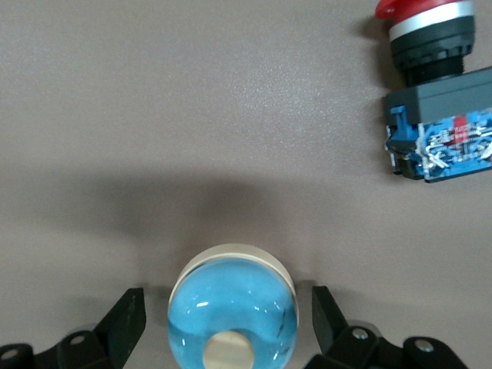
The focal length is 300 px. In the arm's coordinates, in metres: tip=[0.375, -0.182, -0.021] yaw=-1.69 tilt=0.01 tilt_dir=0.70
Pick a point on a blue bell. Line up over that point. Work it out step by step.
Blue bell: at (233, 303)
Spot straight below the gripper: (228, 293)
Offset right in the image: about 0.005 m
Offset up in the image: about 0.017 m (measured parallel to the ground, though from here the point appears below the landing spot)
Image right, in the arm's axes = (cos(yaw), sin(yaw)) = (cos(-1.69), sin(-1.69)) = (-0.119, -0.993)
Image up, in the arm's axes = (-sin(yaw), cos(yaw)) = (0.993, -0.119)
Move = offset right * image right + offset up * image up = 0.005 * (-0.119, -0.993) + 0.017 * (0.993, -0.119) = (0.016, -0.007) m
Target = tip + move = (0.375, -0.182) + (0.016, -0.007) = (0.391, -0.189) m
Distance to move = sqrt(0.016^2 + (-0.007)^2) = 0.017 m
Lined up already (within 0.02 m)? 0.017 < 0.02, so yes
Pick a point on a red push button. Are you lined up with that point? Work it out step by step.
Red push button: at (438, 99)
Spot straight below the gripper: (228, 293)
Offset right in the image: about 0.085 m
Offset up in the image: about 0.097 m
Image right, in the arm's axes = (cos(yaw), sin(yaw)) = (cos(-1.69), sin(-1.69)) = (-0.119, -0.993)
Image up, in the arm's axes = (-sin(yaw), cos(yaw)) = (0.993, -0.119)
Move = offset right * image right + offset up * image up = 0.085 * (-0.119, -0.993) + 0.097 * (0.993, -0.119) = (0.086, -0.096) m
Target = tip + move = (0.375, -0.182) + (0.086, -0.096) = (0.461, -0.278) m
Distance to move = sqrt(0.086^2 + (-0.096)^2) = 0.129 m
Lined up (within 0.02 m)? 0.129 >= 0.02, so no
